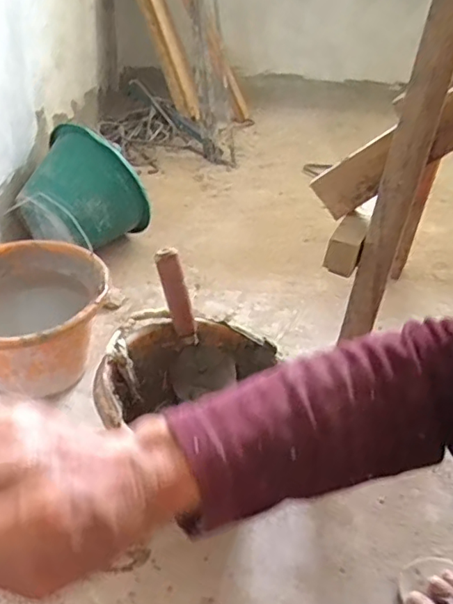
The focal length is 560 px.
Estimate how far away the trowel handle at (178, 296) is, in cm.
73.1
